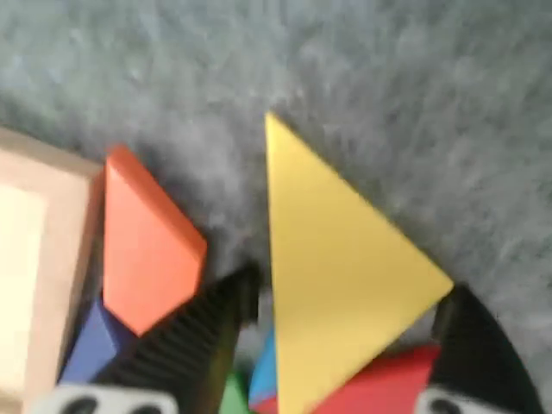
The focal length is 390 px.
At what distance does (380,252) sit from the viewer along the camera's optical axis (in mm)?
98

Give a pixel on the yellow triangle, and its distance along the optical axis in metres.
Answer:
[336,250], 0.098 metres

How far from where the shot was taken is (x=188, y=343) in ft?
0.29

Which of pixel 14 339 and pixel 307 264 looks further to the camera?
pixel 14 339

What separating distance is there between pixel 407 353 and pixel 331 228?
60mm

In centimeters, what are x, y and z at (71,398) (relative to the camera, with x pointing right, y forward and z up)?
(-3.9, 7.0, -3.5)

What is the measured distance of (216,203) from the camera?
0.335 ft

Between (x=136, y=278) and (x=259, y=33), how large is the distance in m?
0.07

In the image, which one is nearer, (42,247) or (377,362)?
(42,247)

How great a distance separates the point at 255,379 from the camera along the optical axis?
0.417 ft

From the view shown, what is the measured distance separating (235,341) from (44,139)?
0.07 m

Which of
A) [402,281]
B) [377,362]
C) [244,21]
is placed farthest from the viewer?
[377,362]

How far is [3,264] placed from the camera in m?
0.11

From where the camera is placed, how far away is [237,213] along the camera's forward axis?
103 millimetres

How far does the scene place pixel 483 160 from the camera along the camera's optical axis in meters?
0.09

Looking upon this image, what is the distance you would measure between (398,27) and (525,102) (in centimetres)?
3.4

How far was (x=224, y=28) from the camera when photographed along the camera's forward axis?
0.269ft

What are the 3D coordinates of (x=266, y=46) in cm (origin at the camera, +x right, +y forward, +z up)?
(-0.4, 8.3, 3.4)
